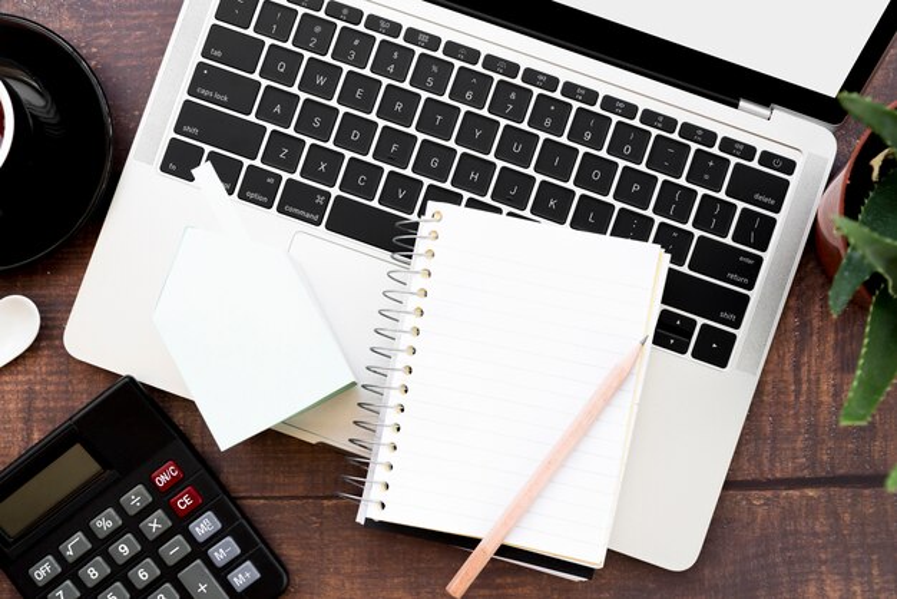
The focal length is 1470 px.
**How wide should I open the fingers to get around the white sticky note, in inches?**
2.7

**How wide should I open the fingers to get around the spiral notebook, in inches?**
4.6

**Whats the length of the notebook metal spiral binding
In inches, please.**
5.2

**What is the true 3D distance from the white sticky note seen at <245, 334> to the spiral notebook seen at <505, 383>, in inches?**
4.7

